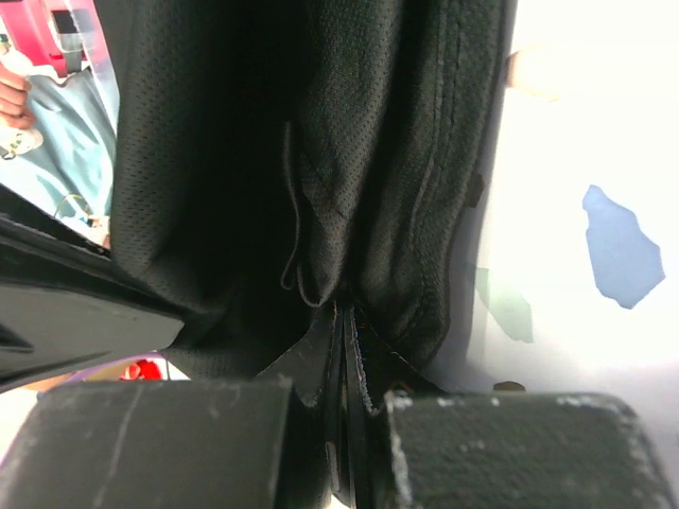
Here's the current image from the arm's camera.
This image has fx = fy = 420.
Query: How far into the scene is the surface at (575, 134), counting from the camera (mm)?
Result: 63 mm
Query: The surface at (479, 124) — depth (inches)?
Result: 3.0 in
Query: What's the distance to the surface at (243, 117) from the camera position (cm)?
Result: 11.7 cm
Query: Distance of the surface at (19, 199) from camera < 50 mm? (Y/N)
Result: N
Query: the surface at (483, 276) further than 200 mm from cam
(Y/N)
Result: N
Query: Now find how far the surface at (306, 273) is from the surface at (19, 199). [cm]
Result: 8.1 cm
